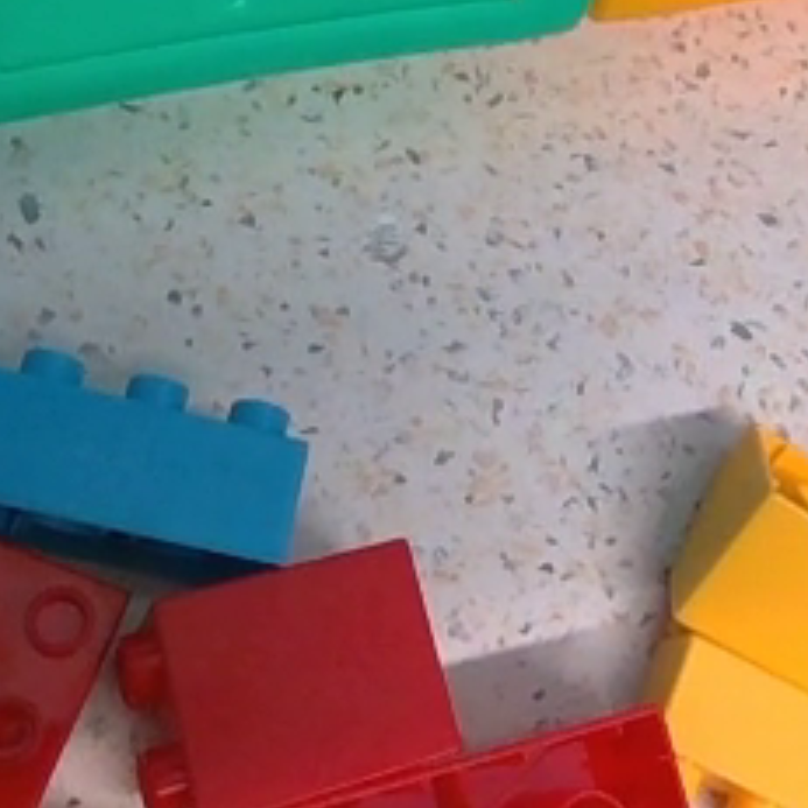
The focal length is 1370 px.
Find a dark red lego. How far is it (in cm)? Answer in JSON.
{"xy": [292, 683], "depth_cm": 19.1}
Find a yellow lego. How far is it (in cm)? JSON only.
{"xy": [795, 575], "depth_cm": 22.7}
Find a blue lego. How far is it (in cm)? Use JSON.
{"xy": [50, 463], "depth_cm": 19.3}
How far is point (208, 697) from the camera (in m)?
0.187
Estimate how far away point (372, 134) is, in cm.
26.3
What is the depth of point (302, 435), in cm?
23.7
